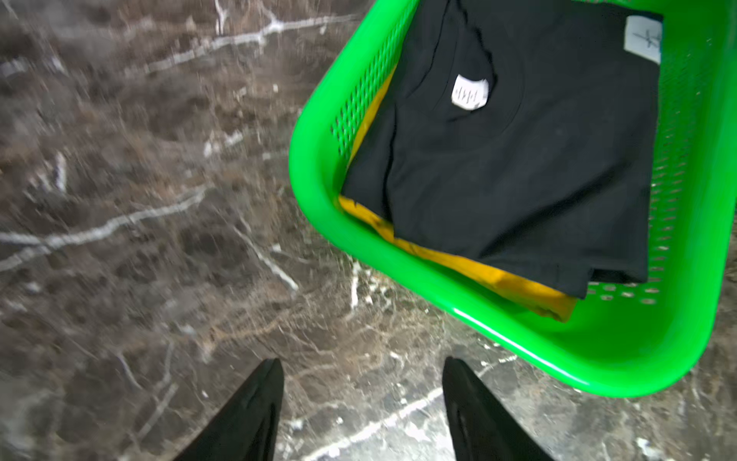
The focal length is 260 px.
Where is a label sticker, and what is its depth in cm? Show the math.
Pixel: (643, 37)
Edges: (624, 38), (661, 41)
Span in the image = sqrt((661 - 624)^2 + (41 - 38)^2) = 37 px
Actual span ≈ 3.1 cm
Distance = focal length * actual span / span in the image = 260 * 3.1 / 37 = 21.8 cm
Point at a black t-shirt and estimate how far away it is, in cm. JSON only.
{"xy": [519, 160], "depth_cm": 20.8}
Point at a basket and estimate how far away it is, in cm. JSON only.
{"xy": [459, 308], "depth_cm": 14.4}
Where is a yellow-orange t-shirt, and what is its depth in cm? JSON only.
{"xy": [519, 283], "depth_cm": 19.8}
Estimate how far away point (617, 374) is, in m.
0.139
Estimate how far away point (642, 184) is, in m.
0.192
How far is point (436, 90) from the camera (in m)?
0.218
